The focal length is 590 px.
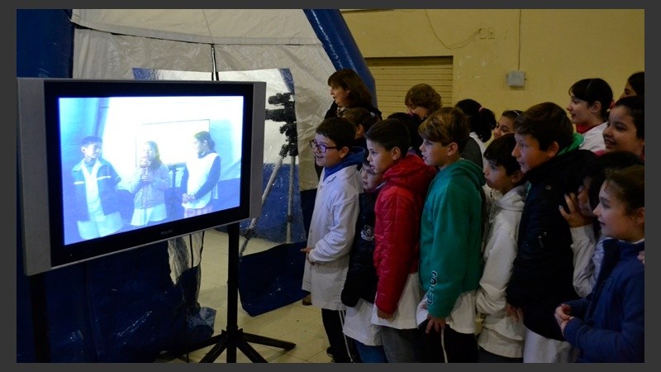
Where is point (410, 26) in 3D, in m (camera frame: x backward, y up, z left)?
(-7.41, 1.99, -0.99)

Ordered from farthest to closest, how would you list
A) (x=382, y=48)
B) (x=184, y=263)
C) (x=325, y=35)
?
(x=382, y=48) → (x=325, y=35) → (x=184, y=263)

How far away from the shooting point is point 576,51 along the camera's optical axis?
239 inches

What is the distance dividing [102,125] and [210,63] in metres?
1.38

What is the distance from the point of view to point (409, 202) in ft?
7.91

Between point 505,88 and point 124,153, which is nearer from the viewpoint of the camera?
point 124,153

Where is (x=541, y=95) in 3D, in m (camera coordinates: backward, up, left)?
(-6.36, 0.97, -2.26)

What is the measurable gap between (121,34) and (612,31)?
476 centimetres

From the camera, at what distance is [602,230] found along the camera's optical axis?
182cm

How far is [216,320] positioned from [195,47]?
1.73 m

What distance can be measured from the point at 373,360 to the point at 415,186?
2.88 ft

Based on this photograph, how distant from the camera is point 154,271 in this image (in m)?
3.19

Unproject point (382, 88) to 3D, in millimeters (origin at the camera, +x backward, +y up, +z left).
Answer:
(-7957, 1299, -702)

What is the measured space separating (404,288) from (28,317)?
171 centimetres

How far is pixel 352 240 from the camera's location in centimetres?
278

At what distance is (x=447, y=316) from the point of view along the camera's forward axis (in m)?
2.33

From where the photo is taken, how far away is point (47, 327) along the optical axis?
2342 millimetres

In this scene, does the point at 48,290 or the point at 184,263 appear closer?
the point at 48,290

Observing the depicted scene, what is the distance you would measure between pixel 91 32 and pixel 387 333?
6.79 ft

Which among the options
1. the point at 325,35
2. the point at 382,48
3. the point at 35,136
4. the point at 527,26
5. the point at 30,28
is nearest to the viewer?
the point at 35,136

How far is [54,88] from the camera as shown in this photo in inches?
86.7

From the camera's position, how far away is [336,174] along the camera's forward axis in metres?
2.88

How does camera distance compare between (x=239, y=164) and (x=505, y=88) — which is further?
(x=505, y=88)
